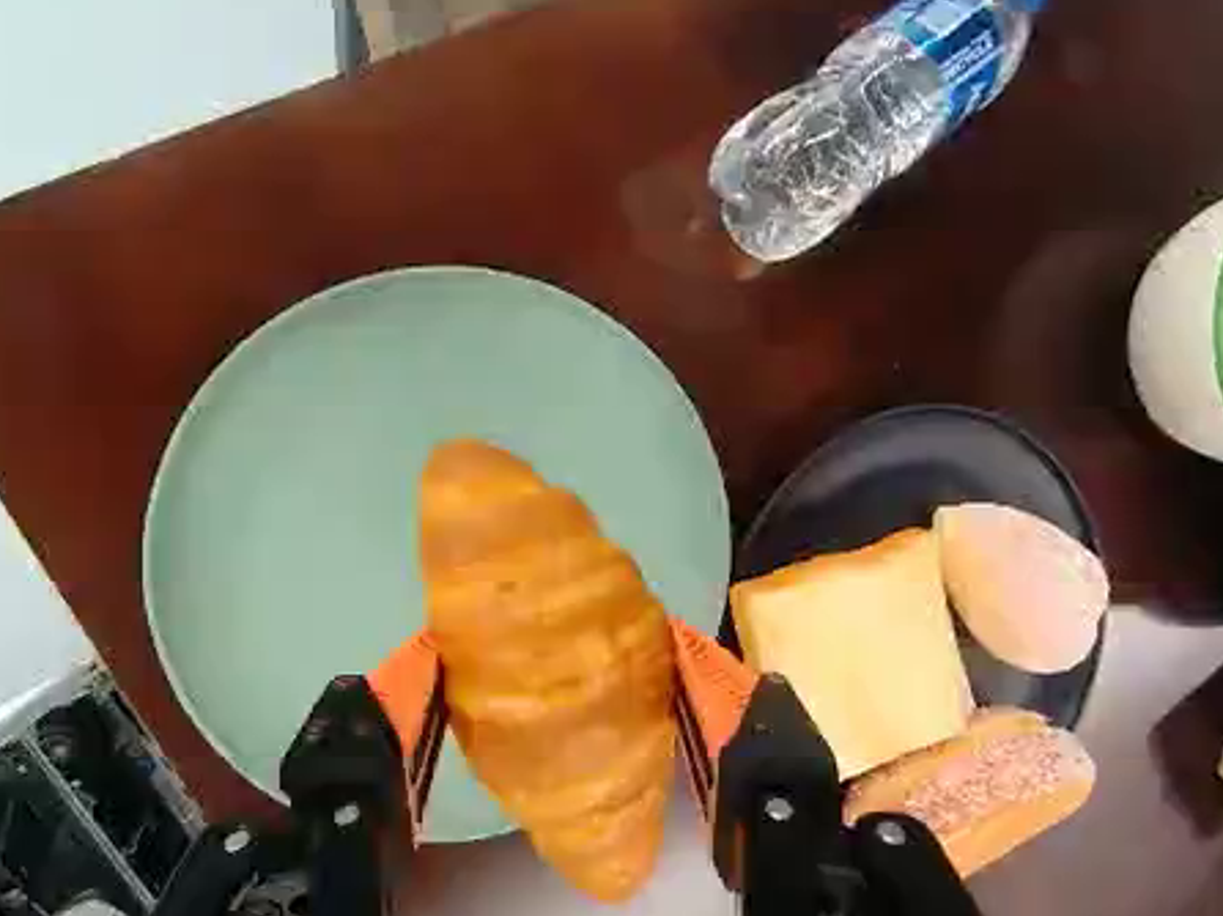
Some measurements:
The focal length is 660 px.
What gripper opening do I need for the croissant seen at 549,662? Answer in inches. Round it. 2 inches
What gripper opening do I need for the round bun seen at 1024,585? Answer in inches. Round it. 4 inches
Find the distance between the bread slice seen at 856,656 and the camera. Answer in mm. 325 millimeters
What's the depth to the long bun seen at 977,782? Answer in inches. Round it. 13 inches
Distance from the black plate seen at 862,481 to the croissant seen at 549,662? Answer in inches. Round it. 10 inches
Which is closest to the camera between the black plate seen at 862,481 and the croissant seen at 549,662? the croissant
